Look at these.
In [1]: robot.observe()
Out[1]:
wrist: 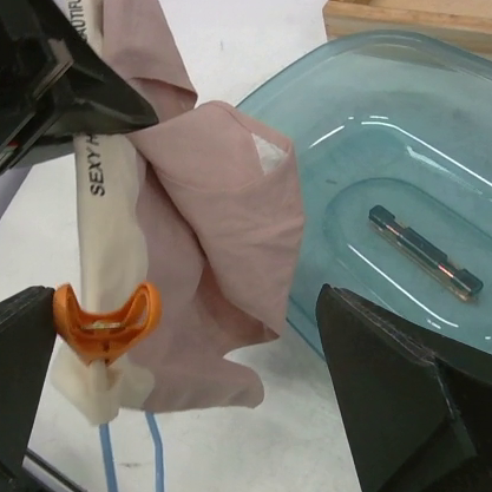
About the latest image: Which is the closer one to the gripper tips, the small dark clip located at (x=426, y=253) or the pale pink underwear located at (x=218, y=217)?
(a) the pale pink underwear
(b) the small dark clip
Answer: (a) the pale pink underwear
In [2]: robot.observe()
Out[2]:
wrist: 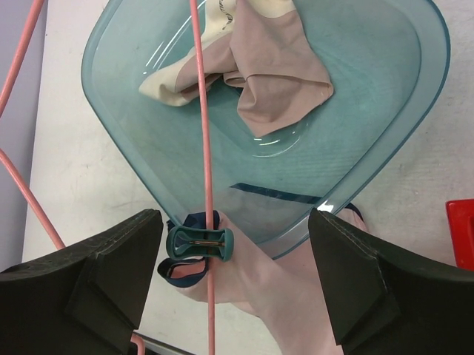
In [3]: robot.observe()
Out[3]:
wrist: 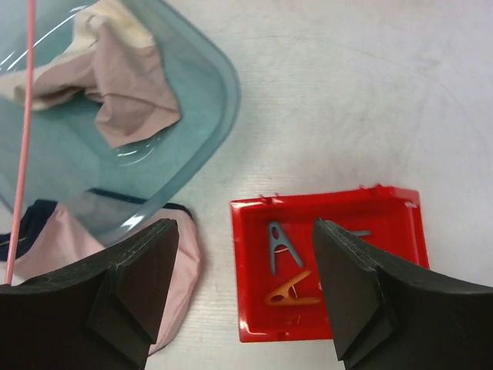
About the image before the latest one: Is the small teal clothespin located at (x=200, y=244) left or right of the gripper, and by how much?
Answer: left by 1.7 cm
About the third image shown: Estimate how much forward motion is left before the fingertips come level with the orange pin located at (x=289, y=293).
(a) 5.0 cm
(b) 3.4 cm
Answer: (b) 3.4 cm
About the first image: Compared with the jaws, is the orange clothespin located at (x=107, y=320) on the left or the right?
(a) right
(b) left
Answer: (b) left
